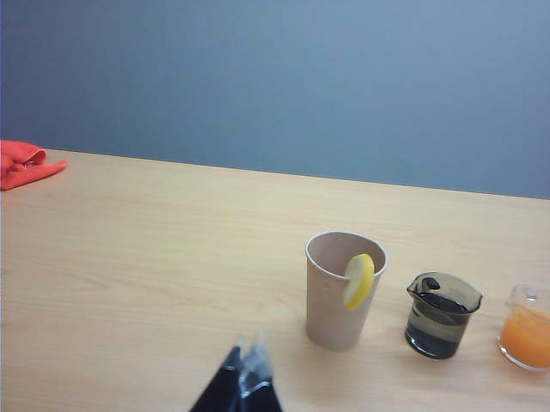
- Any paper cup in view? Yes or no?
- Yes.
- Where in the image do you see a red cloth, and how far from the camera (in centimetres)?
- <26, 164>, 67 cm
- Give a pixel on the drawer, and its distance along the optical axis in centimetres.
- I don't see any drawer in this image.
- From the camera's point of view, is the surface at <371, 289> or the surface at <376, 154> farther away?
- The surface at <376, 154>.
